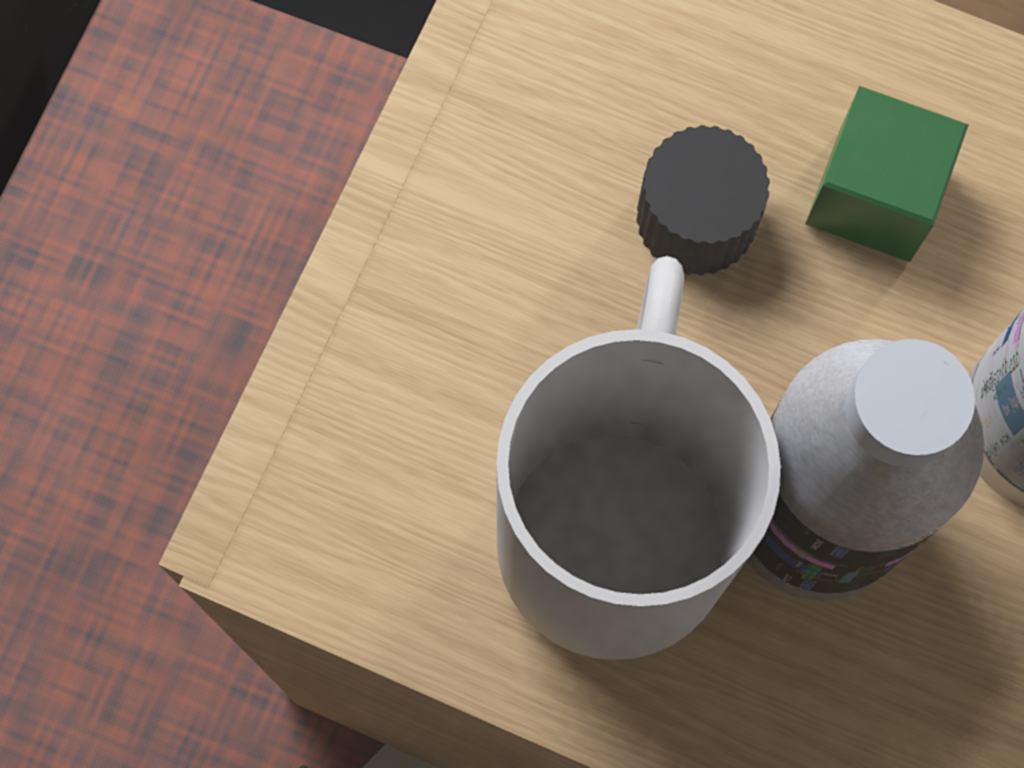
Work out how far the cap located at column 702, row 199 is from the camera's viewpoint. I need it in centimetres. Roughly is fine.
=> 59
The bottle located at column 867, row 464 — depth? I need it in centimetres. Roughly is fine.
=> 47
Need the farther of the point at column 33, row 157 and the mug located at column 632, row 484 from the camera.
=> point at column 33, row 157
